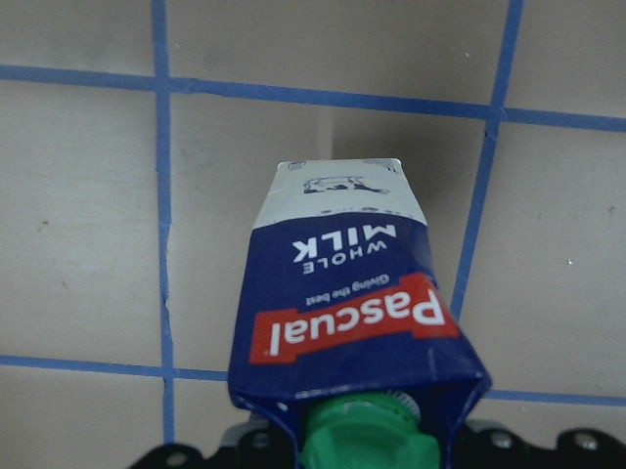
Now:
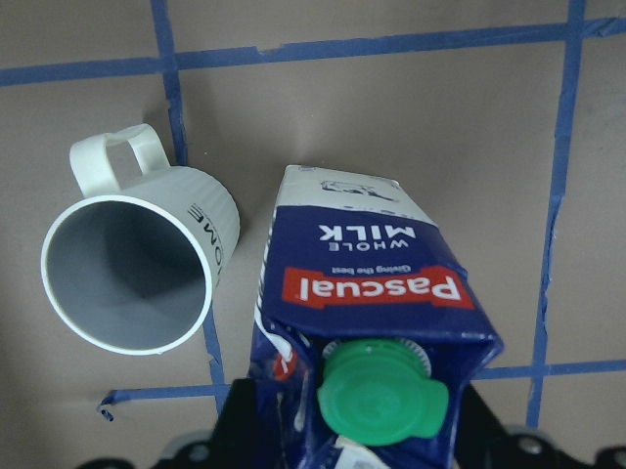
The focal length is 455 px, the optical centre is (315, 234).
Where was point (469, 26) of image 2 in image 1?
[71, 69]
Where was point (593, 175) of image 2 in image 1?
[194, 208]
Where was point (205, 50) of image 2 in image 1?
out of view
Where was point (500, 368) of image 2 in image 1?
[135, 364]
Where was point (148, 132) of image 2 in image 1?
out of view
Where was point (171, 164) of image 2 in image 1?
out of view
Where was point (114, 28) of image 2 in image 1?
out of view
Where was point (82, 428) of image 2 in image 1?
out of view
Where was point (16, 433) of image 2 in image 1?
out of view
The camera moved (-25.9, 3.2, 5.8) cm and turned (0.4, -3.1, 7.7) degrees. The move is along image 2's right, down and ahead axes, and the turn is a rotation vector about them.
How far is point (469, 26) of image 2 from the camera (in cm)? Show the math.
Same point in image 1: (71, 69)
Lens distortion: small
Without the rotation = (71, 69) rotated by (-0.4, 3.1, -7.7) degrees = (83, 109)
Shift in x = 83 - 469 = -386 px
Pixels from centre = 83 - 315 = -232 px
Depth = (focal length · move right - pixels from centre · move ahead) / shift = (455 · (-25.9) - (-232) · 5.8) / (-386) = (-11784.5 - (-1345.6)) / (-386) = -10438.9 / (-386) = 27.0 cm
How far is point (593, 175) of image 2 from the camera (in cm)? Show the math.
Same point in image 1: (194, 208)
Lens distortion: small
Without the rotation = (194, 208) rotated by (-0.4, 3.1, -7.7) degrees = (218, 226)
Shift in x = 218 - 593 = -375 px
Pixels from centre = 218 - 315 = -97 px
Depth = (focal length · move right - pixels from centre · move ahead) / shift = (455 · (-25.9) - (-97) · 5.8) / (-375) = (-11784.5 - (-562.6)) / (-375) = -11221.9 / (-375) = 29.9 cm
